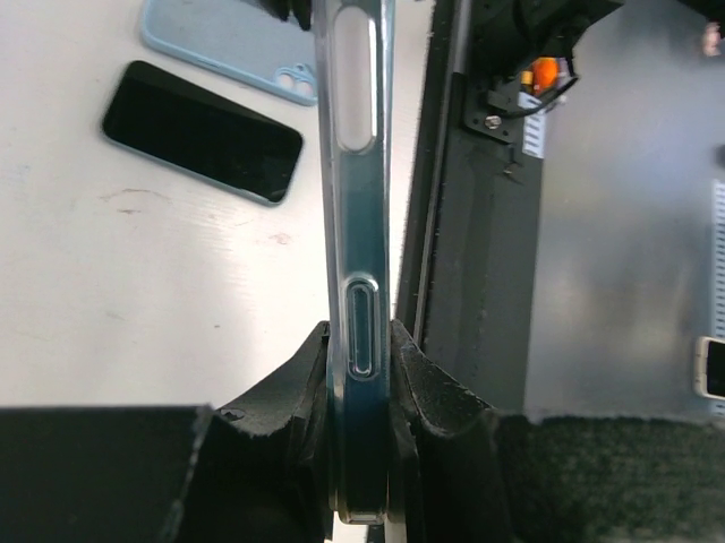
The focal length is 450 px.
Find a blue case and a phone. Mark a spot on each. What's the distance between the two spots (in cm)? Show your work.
Blue case: at (230, 39), depth: about 36.4 cm
Phone: at (164, 118), depth: about 33.9 cm
Offset across the image: about 8.6 cm
Depth offset = 36.4 - 33.9 = 2.5 cm
Distance = sqrt(offset across the image^2 + depth offset^2) = sqrt(8.6^2 + 2.5^2) = 9.0 cm
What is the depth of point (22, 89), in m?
0.307
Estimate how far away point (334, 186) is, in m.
0.081
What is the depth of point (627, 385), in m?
0.522
